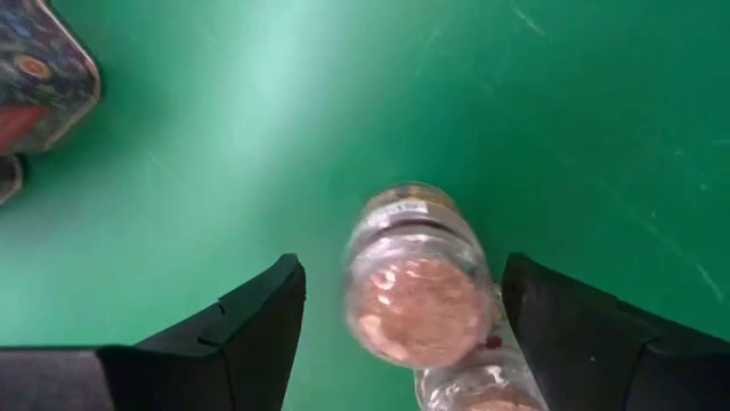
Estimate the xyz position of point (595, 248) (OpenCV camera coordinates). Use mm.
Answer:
(77, 13, 123)

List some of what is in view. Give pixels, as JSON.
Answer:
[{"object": "small glass shaker", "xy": [416, 290]}]

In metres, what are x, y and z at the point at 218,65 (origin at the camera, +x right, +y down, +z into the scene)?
(-0.047, -0.045, 0.114)

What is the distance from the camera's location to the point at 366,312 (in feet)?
0.308

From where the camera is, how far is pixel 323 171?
122mm

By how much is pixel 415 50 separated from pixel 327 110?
0.032m

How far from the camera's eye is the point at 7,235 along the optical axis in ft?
0.451

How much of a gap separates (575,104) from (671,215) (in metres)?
0.050

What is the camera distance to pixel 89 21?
113 millimetres

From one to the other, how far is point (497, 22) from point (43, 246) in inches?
6.93

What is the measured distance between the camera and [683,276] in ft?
0.408

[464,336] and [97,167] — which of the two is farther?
[97,167]

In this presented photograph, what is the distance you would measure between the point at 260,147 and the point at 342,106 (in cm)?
3.0

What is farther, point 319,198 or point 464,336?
point 319,198

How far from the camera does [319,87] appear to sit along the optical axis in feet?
0.375

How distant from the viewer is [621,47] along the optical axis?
10.5cm

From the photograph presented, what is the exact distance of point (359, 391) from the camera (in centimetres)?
14.7
